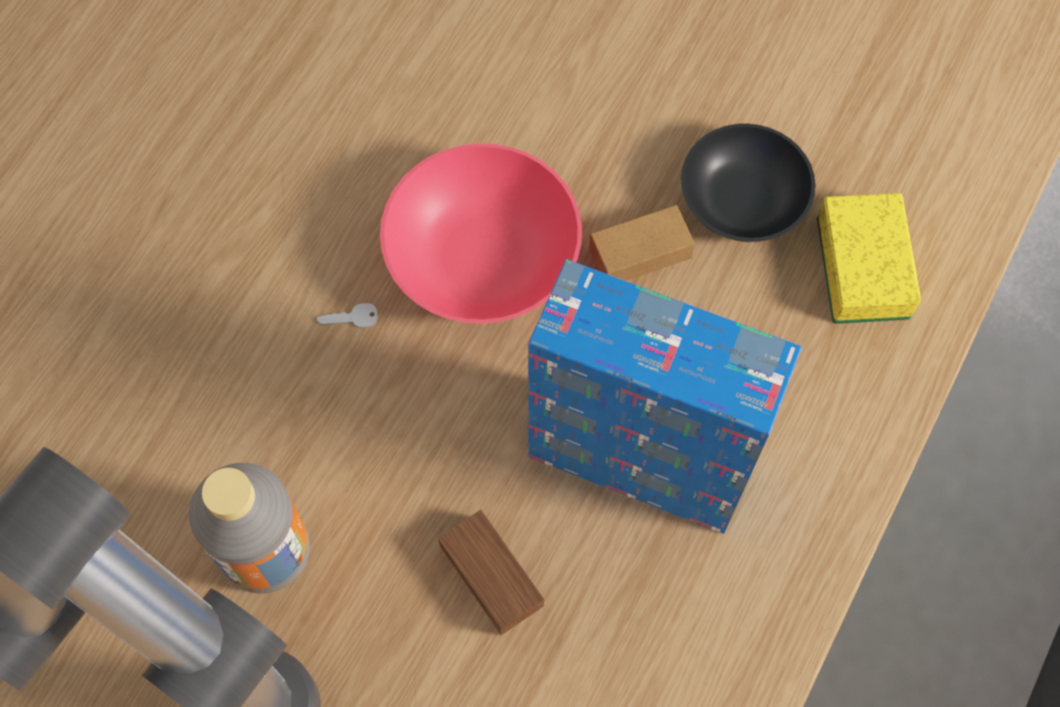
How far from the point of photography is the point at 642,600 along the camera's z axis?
101.4 cm

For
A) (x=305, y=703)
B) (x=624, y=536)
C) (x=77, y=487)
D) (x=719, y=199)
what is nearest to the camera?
(x=77, y=487)

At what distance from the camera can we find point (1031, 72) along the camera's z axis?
1.177 metres

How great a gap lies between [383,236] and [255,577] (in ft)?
0.872

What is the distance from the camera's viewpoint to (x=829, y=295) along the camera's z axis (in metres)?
1.098

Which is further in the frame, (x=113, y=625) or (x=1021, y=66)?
(x=1021, y=66)

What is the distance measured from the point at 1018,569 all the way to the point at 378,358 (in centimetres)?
98.3

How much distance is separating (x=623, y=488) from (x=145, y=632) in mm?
379

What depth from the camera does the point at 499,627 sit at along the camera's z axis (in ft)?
3.232

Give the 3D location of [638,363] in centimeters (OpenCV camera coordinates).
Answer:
(6.3, 0.6, 85.3)

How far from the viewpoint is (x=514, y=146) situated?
45.33 inches

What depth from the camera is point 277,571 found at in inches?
38.58

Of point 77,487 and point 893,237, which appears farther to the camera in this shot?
point 893,237

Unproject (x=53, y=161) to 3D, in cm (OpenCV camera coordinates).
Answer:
(-37.2, -15.0, 114.7)

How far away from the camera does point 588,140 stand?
1.154m

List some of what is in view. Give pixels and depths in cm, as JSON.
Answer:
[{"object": "bottle", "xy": [249, 527], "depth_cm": 91.9}, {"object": "block", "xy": [491, 572], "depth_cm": 99.9}]

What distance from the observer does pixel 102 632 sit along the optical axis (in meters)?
1.006

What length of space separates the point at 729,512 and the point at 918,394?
190 millimetres
